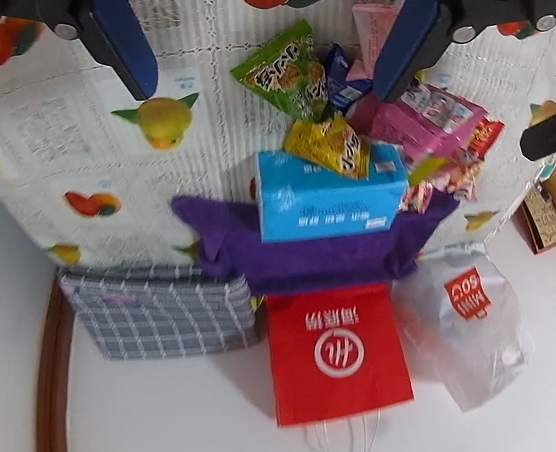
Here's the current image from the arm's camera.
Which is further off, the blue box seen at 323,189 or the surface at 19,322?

The surface at 19,322.

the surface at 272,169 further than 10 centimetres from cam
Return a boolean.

True

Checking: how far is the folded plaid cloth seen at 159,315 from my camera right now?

Roughly 54.0 centimetres.

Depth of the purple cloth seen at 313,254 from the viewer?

Roughly 51.0 centimetres.

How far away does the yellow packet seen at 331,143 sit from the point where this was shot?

Roughly 27.6 centimetres.

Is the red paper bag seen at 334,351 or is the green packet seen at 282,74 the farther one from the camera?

The red paper bag.

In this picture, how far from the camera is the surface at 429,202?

Roughly 40.8 centimetres.

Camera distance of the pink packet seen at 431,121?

Roughly 23.4 centimetres.

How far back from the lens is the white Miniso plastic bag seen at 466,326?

Roughly 47.7 centimetres.

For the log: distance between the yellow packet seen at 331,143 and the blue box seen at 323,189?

Roughly 4.6 centimetres.

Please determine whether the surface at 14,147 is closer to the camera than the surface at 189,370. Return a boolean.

True

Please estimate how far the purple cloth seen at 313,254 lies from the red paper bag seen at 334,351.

Roughly 17.4 centimetres.

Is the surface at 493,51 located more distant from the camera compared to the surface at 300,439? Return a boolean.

False

